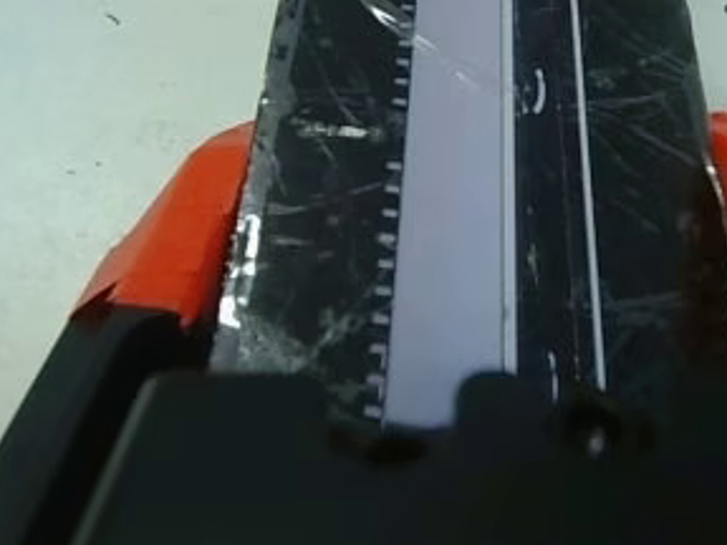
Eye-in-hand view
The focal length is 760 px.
Need depth of the spot located at (478, 112) from the camera. Use centimetres. A rough figure will do.
approximately 11 centimeters
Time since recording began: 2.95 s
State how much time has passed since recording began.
2.95 s
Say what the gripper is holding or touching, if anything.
It appears to be holding a flat, dark, shiny item with a pale stripe down it.
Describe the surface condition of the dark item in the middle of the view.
Its surface is shiny and covered with scratch-like marks or creases.
How much more distant from the viewpoint is pixel (230, 44) than pixel (637, 344) in centimetres? A rough figure will do.
approximately 6 centimeters
Is pixel (571, 107) less than 4.4 centimeters from the camera?
no
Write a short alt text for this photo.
Close-up from a gripper camera of a shiny black item with a pale lengthwise stripe, between orange-tipped fingers.
Pixel (230, 44) is how far from pixel (571, 107) in centimetres? A rough figure will do.
approximately 7 centimeters
